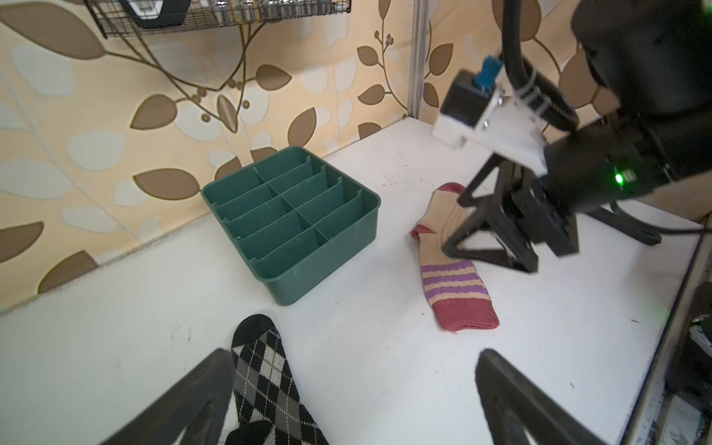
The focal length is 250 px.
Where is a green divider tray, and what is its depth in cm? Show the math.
Pixel: (328, 269)
Endpoints: (239, 253), (342, 172)
Apparent size = √((342 - 239)² + (253 - 172)²) = 131 px
Physical size ≈ 23.7 cm
Depth = focal length · physical size / apparent size = 250 · 23.7 / 131 = 45.2 cm
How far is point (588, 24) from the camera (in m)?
0.126
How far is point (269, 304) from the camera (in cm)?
40.5
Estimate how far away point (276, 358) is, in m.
0.336
